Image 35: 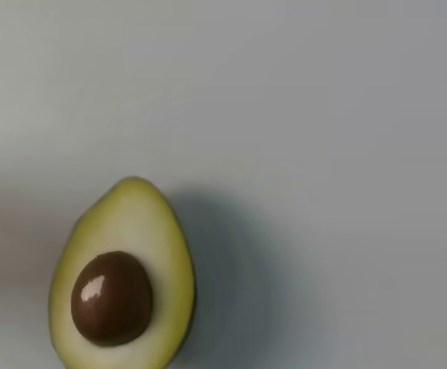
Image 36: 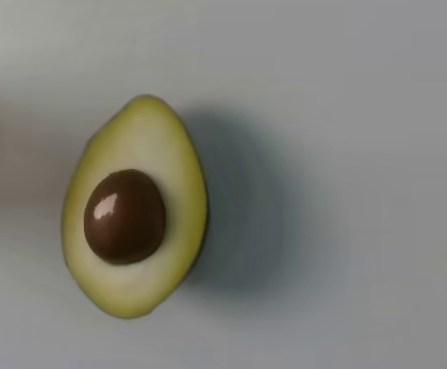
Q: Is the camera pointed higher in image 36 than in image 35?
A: no
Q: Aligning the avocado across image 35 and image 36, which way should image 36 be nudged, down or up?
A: down
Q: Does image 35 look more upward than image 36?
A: yes
